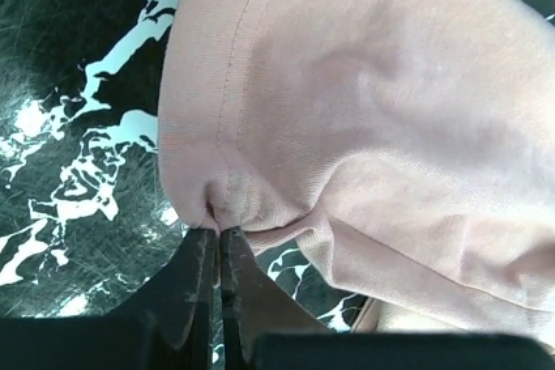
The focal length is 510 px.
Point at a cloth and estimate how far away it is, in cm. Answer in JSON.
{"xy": [368, 103], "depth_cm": 16.5}
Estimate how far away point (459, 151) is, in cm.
18.2
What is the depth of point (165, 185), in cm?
15.7
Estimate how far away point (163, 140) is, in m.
0.15
